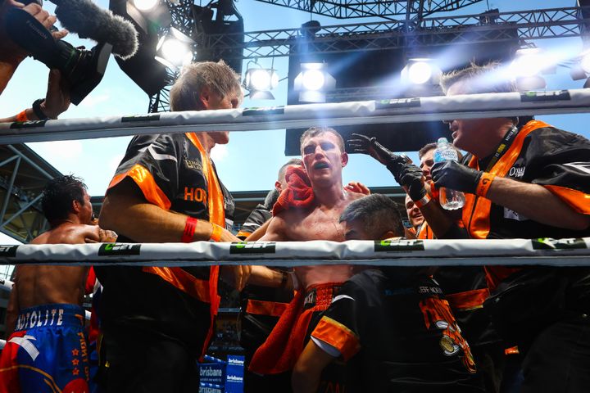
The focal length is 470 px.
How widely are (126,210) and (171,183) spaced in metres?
0.20

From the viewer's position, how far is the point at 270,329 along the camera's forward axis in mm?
2865

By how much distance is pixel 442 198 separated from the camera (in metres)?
2.39

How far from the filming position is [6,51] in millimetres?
1602

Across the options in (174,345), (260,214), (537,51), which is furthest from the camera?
(537,51)

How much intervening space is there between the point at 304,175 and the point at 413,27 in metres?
7.53

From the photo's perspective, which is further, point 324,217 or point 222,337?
point 222,337

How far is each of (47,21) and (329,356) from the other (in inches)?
58.8

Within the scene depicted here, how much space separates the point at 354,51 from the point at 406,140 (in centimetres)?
215

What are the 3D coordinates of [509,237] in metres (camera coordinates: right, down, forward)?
(0.76, 0.14, 1.68)

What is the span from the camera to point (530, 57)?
346 inches

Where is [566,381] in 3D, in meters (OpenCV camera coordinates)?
(0.78, 0.53, 1.37)

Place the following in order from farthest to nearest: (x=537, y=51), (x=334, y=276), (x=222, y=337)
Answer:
(x=222, y=337)
(x=537, y=51)
(x=334, y=276)

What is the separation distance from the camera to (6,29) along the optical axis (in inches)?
55.7

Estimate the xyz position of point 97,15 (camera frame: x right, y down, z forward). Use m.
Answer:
(-0.62, -0.57, 1.50)

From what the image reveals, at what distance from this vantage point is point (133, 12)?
6.78 m

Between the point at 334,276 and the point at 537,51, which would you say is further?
the point at 537,51

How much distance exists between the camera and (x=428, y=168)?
342 centimetres

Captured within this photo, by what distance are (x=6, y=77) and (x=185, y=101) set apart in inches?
27.3

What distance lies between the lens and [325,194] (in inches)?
104

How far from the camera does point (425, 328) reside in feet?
5.73

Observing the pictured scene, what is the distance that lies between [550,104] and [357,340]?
1.02 meters

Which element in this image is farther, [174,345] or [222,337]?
[222,337]
